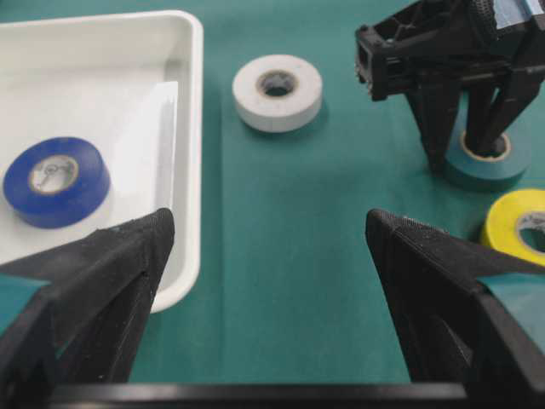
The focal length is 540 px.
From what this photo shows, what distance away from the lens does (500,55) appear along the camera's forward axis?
0.33m

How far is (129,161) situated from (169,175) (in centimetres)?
3.8

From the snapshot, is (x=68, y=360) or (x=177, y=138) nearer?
(x=68, y=360)

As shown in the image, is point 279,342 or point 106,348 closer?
point 106,348

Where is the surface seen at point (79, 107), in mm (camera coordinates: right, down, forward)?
(-164, -83, 483)

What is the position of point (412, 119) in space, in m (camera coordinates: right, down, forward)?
(0.126, -0.068, 0.459)

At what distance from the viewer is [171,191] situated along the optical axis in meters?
0.42

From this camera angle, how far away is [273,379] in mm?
340

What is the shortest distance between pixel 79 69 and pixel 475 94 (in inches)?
13.86

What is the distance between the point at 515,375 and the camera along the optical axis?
0.285 feet

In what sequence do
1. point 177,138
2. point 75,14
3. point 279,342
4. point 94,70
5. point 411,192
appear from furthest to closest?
point 75,14 > point 94,70 > point 177,138 > point 411,192 > point 279,342

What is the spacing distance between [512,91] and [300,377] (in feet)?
0.74

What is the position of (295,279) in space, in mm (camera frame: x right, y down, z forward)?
(22, 55, 379)

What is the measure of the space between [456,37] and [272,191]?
175 millimetres

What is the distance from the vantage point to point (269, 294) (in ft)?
1.22

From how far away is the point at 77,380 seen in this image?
0.406ft

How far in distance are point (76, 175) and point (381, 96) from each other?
0.23 m

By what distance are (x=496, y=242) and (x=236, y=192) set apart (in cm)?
19.2

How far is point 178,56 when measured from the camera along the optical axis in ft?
1.67

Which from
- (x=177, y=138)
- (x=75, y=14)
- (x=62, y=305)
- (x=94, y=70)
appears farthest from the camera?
(x=75, y=14)

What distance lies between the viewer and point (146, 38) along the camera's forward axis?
501 mm

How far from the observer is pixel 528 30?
0.31 meters

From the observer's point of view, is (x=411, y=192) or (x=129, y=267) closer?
(x=129, y=267)
